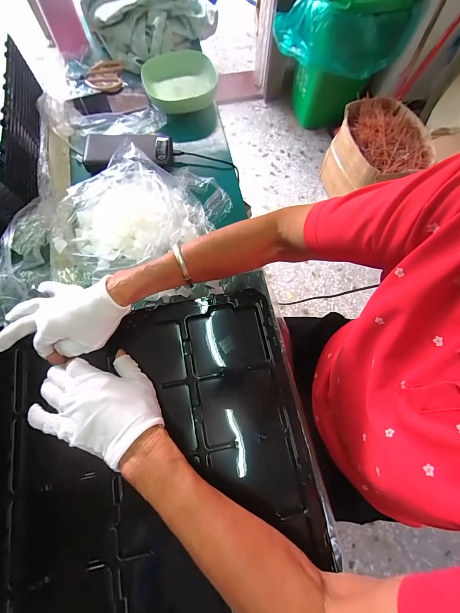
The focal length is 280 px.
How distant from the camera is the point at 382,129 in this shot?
3.790ft

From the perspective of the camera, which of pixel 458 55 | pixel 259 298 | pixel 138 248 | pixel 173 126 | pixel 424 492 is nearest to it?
pixel 424 492

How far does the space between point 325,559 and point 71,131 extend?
750 millimetres

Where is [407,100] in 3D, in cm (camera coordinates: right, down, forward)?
(95.6, -110.9, 150.5)

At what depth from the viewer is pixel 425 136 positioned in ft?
3.94

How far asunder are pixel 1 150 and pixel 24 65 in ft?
0.83

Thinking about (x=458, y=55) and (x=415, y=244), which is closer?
(x=415, y=244)

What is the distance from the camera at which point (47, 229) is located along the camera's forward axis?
0.44 meters

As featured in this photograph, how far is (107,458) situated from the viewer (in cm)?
27.4

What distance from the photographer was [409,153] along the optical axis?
1.13 meters

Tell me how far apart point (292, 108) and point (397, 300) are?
1877mm

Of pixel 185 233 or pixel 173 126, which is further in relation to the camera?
pixel 173 126

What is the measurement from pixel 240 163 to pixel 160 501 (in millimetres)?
1530

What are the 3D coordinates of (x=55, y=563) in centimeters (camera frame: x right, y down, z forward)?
(-18.0, 26.7, 29.0)

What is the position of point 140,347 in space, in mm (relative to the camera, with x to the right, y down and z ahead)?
(-118, 54, 368)

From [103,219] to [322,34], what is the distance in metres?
1.35

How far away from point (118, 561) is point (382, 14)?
184.1 cm

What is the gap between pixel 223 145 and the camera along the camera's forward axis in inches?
21.64

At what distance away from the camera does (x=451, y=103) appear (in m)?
1.29

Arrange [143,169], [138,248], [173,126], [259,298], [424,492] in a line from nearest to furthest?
[424,492], [259,298], [138,248], [143,169], [173,126]

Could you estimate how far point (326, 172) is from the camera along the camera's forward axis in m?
1.38

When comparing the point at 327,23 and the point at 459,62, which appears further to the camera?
the point at 459,62

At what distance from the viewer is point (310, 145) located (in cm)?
154.7
